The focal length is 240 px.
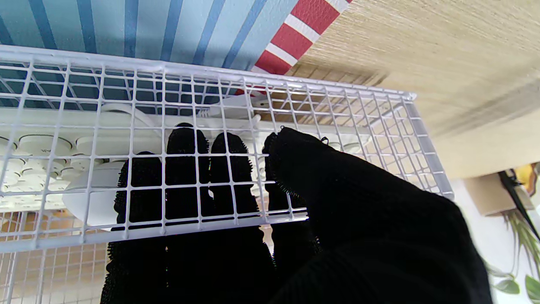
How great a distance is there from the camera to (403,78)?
0.188 meters

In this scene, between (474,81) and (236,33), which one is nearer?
(236,33)

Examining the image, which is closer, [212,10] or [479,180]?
[212,10]

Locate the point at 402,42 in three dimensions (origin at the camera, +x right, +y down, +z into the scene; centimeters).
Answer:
(8.2, -6.7, 14.9)

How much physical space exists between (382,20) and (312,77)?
51 mm

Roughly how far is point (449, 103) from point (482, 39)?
104 millimetres

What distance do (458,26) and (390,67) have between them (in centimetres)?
4.0

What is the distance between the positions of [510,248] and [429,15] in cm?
92.7

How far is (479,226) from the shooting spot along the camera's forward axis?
73.9cm

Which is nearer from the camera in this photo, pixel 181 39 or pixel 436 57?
pixel 181 39

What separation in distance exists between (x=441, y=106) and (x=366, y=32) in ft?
0.564

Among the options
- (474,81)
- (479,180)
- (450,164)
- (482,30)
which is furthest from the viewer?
(479,180)

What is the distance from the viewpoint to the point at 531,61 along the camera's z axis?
193 mm

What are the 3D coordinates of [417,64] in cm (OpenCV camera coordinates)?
(10.5, -6.3, 17.4)

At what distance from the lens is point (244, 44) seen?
0.419 ft

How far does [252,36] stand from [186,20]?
1.30 inches

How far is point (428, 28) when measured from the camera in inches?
5.56

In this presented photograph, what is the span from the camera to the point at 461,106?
261 mm

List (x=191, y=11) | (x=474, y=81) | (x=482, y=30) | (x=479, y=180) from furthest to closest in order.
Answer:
(x=479, y=180), (x=474, y=81), (x=482, y=30), (x=191, y=11)

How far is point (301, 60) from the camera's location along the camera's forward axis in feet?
0.490

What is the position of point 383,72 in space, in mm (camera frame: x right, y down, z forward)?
(83, -58, 176)

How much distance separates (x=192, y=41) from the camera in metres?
0.121

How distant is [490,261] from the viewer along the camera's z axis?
69.0 centimetres
